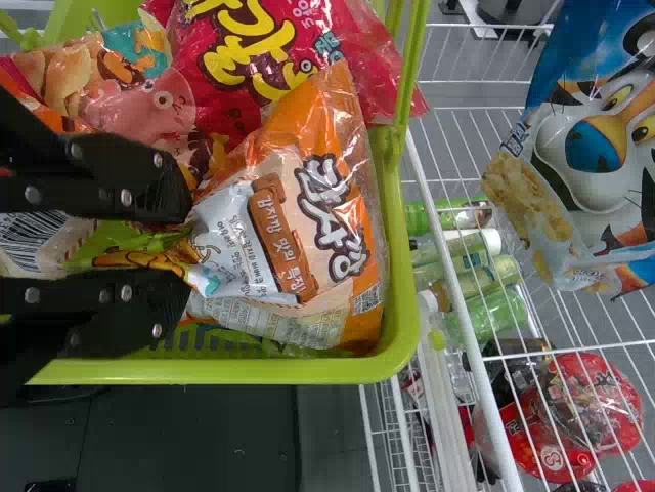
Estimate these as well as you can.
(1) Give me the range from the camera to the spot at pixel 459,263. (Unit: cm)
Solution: 64.9 centimeters or so.
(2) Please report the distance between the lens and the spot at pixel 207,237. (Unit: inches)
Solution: Looks like 6.1 inches.
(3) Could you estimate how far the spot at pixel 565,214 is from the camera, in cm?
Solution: The camera is 36.4 centimeters from the spot at pixel 565,214.
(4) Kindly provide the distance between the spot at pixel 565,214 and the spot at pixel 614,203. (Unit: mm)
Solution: It comes to 42 millimeters.
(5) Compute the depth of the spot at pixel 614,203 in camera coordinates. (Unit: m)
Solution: The spot at pixel 614,203 sits about 0.326 meters away.
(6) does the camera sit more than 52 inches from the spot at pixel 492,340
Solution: No.
